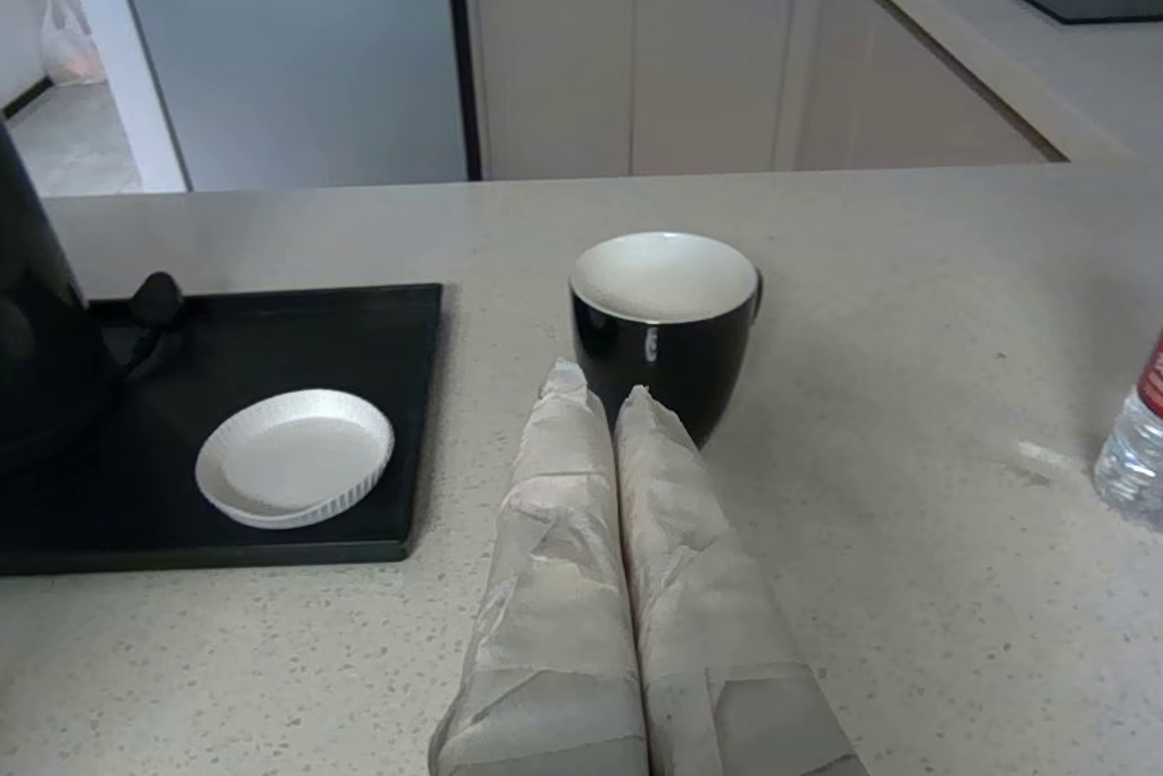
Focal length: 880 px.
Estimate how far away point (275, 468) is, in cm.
46.2
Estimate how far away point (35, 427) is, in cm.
47.8
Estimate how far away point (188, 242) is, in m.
0.67
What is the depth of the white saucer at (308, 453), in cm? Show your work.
Actual span ≈ 10.0 cm
Opposite edges: (204, 496), (387, 422)
Span in the image = √((387 − 204)² + (496 − 422)²) = 197 px
Depth = focal length × actual span / span in the image = 880 × 10.0 / 197 = 44.7 cm
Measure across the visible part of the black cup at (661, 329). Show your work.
Actual span ≈ 8.2 cm
Opposite edges: (572, 306), (744, 352)
Span in the image = √((744 − 572)² + (352 − 306)²) = 178 px
